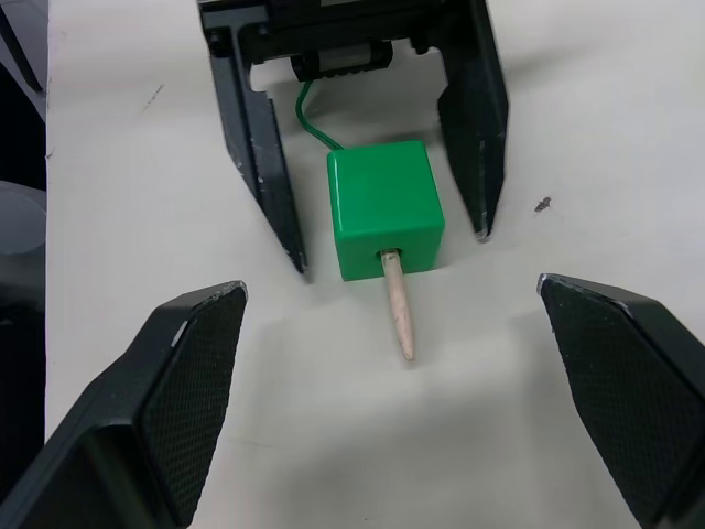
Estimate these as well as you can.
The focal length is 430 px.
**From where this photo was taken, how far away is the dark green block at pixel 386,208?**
4.4in

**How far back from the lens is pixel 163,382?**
2.4in

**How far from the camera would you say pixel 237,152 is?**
4.7in

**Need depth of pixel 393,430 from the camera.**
4.4in

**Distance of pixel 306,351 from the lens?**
4.8in

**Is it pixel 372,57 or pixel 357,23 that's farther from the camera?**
Pixel 372,57

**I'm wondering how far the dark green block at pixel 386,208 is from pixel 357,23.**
2.5in

